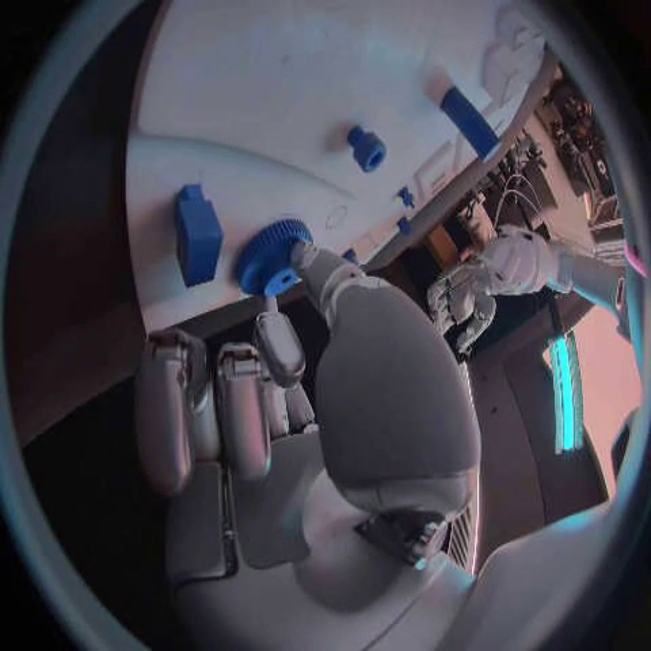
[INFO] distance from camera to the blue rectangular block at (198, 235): 1.9 inches
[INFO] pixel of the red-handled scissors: red-handled scissors not found
